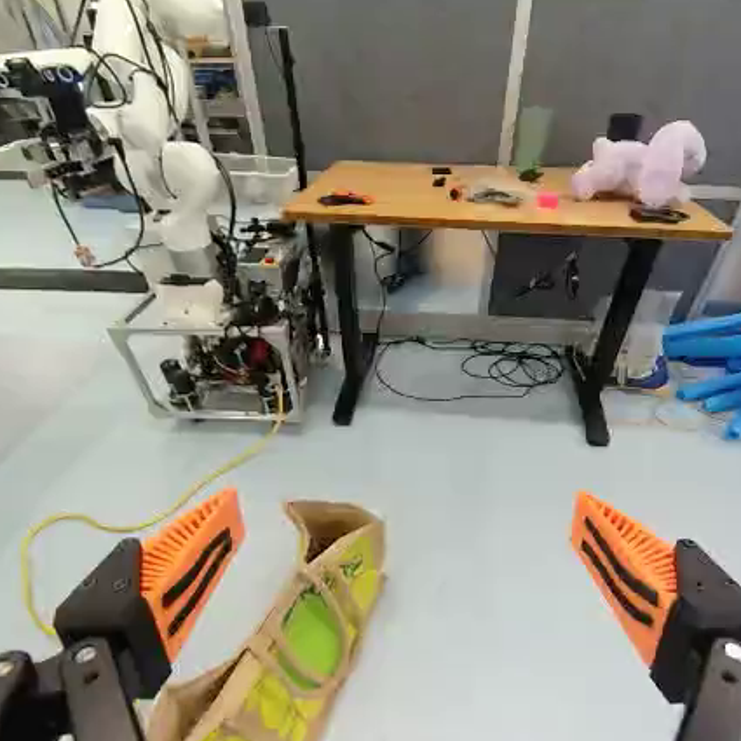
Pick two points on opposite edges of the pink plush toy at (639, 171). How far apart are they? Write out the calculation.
Physical span ≈ 16.3 cm
Opposite edges: (633, 141), (647, 204)
Span in the image = sqrt((647 - 633)^2 + (204 - 141)^2) = 65 px
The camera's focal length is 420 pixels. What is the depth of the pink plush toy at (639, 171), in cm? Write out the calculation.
Depth = focal length * physical span / span in the image = 420 * 16.3 / 65 = 105.3 cm
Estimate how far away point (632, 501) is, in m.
1.206
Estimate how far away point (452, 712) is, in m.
0.835
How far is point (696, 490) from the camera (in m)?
1.239
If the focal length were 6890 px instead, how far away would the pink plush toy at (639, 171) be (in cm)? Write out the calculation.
Depth = focal length * physical span / span in the image = 6890 * 16.3 / 65 = 1727.8 cm
